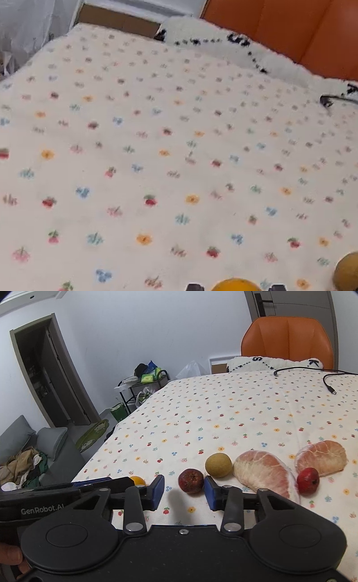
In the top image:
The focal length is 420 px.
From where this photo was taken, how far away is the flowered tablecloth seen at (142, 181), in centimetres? 24.6 cm
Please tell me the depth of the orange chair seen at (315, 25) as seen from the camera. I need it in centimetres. 92.1 cm
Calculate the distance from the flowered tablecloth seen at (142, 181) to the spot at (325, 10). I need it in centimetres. 83.3 cm
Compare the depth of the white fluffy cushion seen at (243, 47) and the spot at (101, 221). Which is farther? the white fluffy cushion seen at (243, 47)
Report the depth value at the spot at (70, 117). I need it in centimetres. 28.4 cm
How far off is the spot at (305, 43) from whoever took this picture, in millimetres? 933 mm
